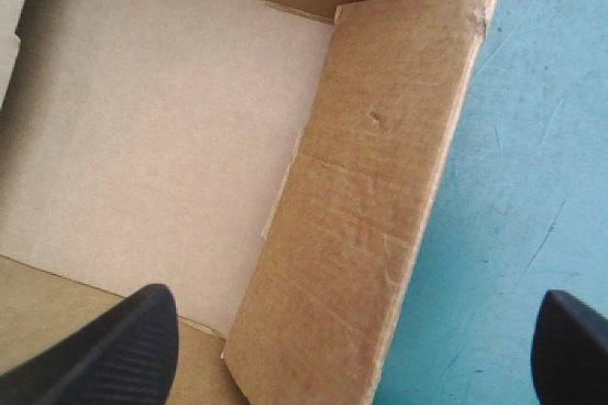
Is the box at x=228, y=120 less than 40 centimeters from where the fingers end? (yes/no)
yes

